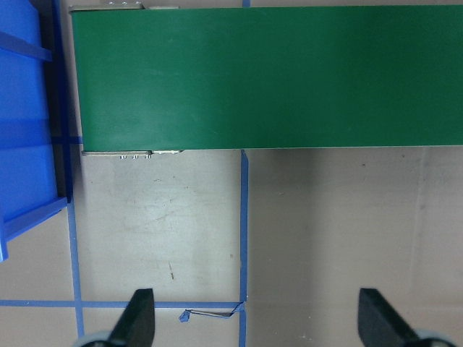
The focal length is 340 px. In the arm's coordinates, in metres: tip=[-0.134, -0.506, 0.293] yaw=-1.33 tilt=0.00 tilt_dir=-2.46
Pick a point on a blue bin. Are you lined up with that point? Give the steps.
Blue bin: pixel (30, 200)
Spot straight below the gripper: (243, 191)
Error right in the image ≈ -0.250 m
Error up in the image ≈ 0.005 m (as if seen from straight overhead; perspective puts the point's pixel below the landing spot)
Image right, in the arm's axes = (cos(yaw), sin(yaw)) = (cos(-1.33), sin(-1.33)) = (0.238, -0.971)
Image up, in the arm's axes = (-sin(yaw), cos(yaw)) = (0.971, 0.238)
Move = error right × image right + error up × image up = -0.250 × (0.238, -0.971) + 0.005 × (0.971, 0.238) = (-0.055, 0.244) m
Goal = tip + move = (-0.134, -0.506) + (-0.055, 0.244) = (-0.189, -0.262) m
Length of the move = √((-0.055)² + 0.244²) = 0.250 m
Lined up (within 0.02 m)? 0.250 ≥ 0.02, so no
